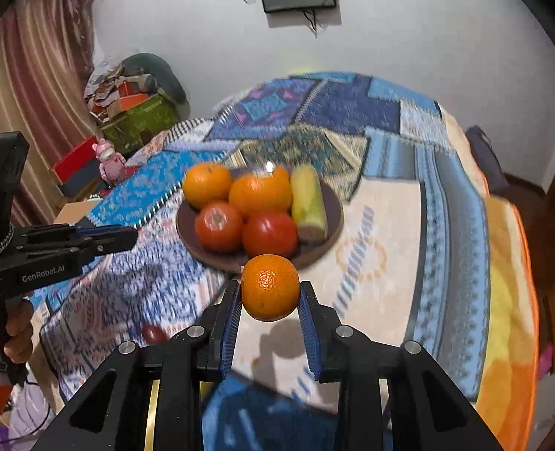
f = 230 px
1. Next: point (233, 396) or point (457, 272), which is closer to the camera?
point (233, 396)
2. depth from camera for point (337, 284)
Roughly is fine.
20 centimetres
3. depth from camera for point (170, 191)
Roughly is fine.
33 centimetres
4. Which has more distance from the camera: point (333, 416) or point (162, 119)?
point (162, 119)
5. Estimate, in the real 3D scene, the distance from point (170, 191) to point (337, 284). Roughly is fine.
28 centimetres
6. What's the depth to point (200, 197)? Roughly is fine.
25 centimetres
